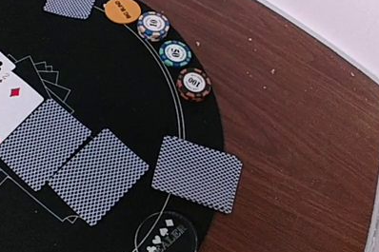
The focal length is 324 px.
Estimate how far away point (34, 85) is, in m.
0.338
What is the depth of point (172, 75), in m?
0.386
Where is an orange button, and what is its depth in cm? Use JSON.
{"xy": [121, 10], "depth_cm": 41.4}
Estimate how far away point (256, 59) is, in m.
0.437
